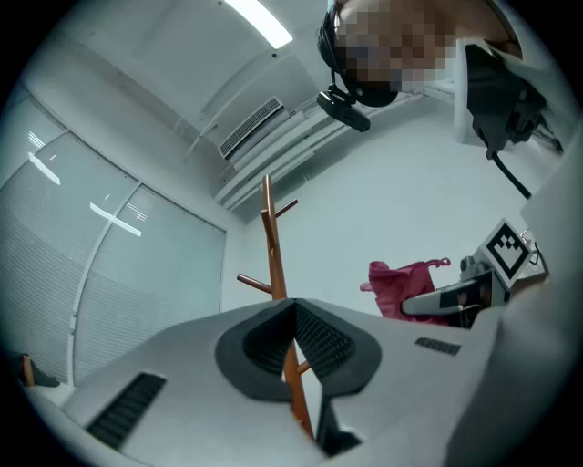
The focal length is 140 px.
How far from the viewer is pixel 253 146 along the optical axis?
1216 mm

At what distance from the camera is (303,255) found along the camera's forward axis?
3.599 feet

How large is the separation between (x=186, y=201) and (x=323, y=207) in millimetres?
1300

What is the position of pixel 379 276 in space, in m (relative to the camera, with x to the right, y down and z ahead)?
(0.128, 0.063, 0.175)

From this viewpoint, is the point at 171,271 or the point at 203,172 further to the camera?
the point at 203,172

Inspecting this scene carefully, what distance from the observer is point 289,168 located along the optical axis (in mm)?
1349

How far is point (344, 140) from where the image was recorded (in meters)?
1.390

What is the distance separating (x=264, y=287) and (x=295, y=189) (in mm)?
1375

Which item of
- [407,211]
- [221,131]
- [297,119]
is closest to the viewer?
[407,211]

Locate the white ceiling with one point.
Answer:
(165, 55)

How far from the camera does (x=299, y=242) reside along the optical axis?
117.4 cm

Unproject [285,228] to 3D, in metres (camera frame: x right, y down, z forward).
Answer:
(-0.055, -0.048, 1.325)

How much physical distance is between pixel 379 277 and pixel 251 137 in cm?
148.4

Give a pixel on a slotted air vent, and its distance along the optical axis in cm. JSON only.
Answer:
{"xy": [250, 126], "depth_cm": 105.8}

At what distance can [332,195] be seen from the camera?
1.180 m

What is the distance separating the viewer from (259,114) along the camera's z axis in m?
1.006

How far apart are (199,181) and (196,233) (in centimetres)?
64.5

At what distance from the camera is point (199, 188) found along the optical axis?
131.5 cm
